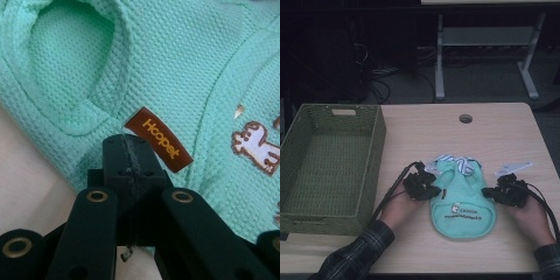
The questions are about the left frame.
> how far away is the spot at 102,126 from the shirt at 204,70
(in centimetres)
Around 6 cm
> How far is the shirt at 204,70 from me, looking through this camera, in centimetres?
Around 12 cm
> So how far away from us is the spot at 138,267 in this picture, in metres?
Around 0.09 m
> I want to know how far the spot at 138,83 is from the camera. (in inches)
Around 4 in
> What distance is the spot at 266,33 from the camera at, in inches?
Around 6 in
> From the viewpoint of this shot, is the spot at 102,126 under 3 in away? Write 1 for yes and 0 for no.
0
